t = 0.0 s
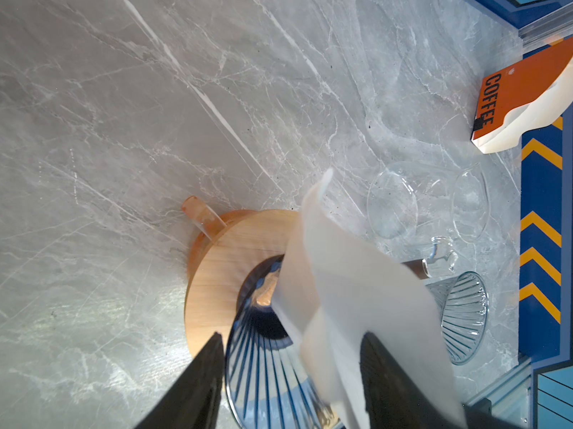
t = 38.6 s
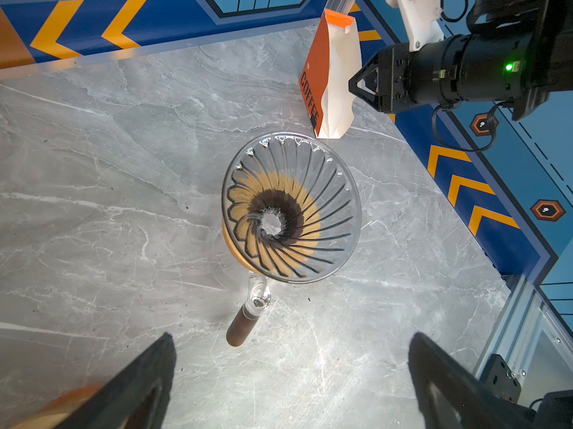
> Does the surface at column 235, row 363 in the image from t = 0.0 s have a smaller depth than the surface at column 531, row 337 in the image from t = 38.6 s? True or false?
true
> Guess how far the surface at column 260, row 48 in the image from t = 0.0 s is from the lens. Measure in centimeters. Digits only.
25.6
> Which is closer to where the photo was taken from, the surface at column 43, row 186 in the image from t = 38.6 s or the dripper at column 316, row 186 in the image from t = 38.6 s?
dripper at column 316, row 186 in the image from t = 38.6 s
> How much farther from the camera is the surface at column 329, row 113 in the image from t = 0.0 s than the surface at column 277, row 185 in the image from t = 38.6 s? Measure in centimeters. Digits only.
7.6
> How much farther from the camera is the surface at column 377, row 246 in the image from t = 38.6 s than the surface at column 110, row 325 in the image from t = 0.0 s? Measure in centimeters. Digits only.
21.0
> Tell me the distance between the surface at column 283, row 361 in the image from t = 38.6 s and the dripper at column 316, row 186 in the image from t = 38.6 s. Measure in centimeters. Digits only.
22.7
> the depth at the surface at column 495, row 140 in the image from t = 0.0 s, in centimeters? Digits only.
41.8
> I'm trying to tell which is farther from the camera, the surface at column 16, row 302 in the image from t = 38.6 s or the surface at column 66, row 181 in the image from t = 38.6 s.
surface at column 66, row 181 in the image from t = 38.6 s
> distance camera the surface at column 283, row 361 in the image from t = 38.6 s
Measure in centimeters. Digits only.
31.5
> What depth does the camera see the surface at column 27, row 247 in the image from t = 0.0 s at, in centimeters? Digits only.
18.6
